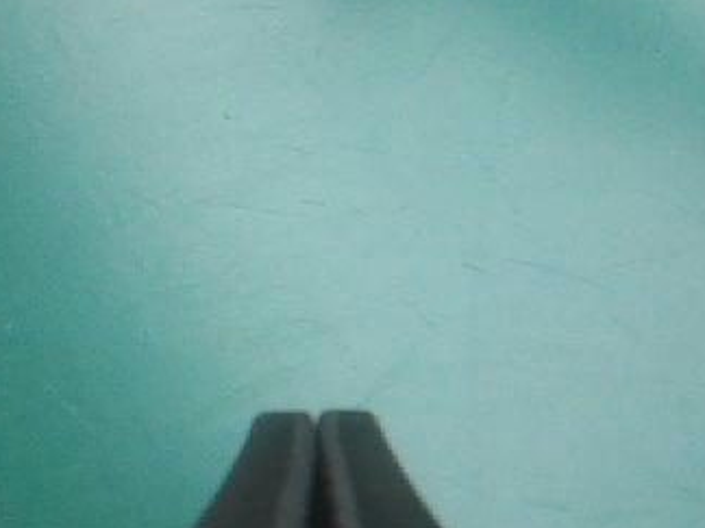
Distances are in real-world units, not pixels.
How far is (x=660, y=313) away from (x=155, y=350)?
167 mm

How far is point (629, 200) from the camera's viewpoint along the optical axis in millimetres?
371

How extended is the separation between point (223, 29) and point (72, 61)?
5.4 cm

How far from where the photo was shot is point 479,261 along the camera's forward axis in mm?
365

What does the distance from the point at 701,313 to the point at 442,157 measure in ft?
0.328

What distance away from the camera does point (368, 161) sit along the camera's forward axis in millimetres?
370

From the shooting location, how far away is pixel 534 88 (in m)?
0.379

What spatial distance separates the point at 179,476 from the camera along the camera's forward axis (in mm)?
345

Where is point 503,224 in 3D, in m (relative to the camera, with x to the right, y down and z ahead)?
(0.051, -0.014, 0.368)

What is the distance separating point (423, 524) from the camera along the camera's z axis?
0.306 feet

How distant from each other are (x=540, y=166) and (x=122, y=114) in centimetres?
14.6

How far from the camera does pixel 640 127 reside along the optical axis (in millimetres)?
378

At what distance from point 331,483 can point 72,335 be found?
0.271 meters

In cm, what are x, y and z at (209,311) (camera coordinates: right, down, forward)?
(-4.7, 1.6, 35.8)

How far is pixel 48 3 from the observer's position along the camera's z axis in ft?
1.250

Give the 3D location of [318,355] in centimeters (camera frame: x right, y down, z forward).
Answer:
(-1.1, 3.0, 35.6)

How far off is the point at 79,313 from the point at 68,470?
0.051 m

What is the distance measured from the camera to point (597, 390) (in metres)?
0.356
